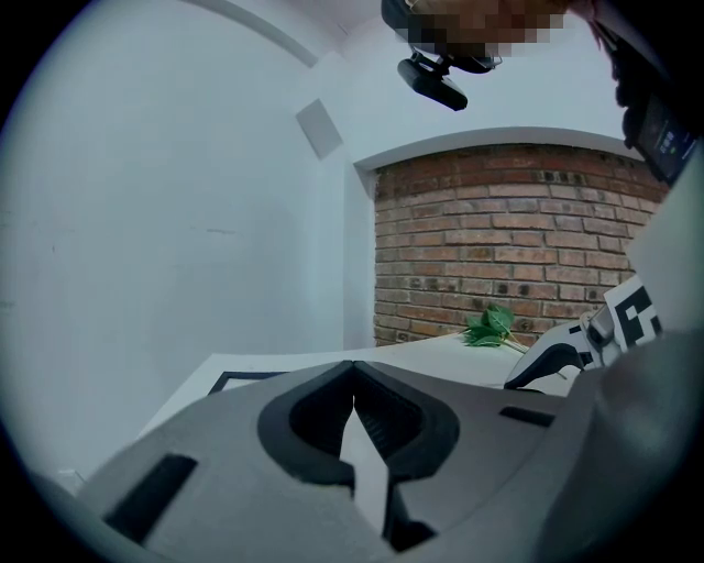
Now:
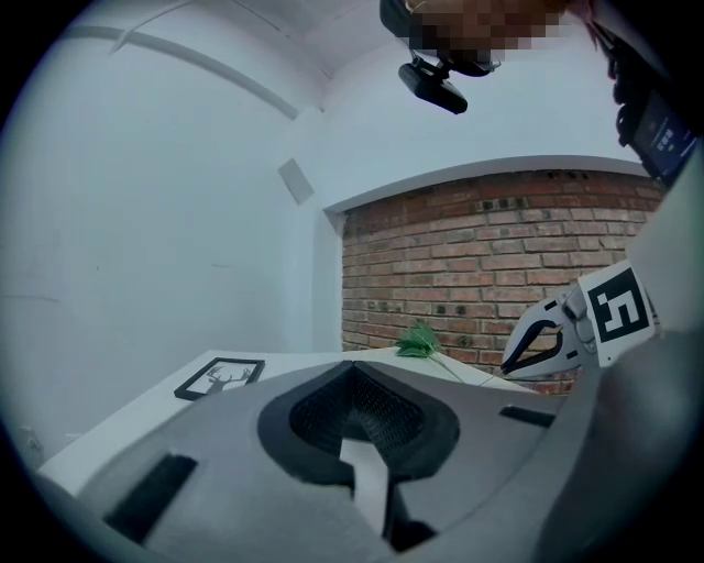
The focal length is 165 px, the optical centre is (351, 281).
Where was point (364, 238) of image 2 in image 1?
[405, 200]
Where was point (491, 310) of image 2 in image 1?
[553, 291]
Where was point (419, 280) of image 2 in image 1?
[478, 254]
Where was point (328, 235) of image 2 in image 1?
[358, 197]
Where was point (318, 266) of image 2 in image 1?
[350, 233]
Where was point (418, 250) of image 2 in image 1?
[476, 217]
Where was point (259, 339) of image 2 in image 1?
[277, 329]
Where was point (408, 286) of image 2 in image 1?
[465, 260]
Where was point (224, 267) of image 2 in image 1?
[227, 234]
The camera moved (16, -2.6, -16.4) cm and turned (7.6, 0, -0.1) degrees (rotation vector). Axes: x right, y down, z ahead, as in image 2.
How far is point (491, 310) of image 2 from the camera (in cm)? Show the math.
Same point in image 1: (553, 291)
Lens distortion: too large to triangulate
Estimated depth ≈ 49.6 cm
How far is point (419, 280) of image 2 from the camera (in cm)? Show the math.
Same point in image 1: (478, 254)
Lens distortion: too large to triangulate
Estimated depth ≈ 66.8 cm
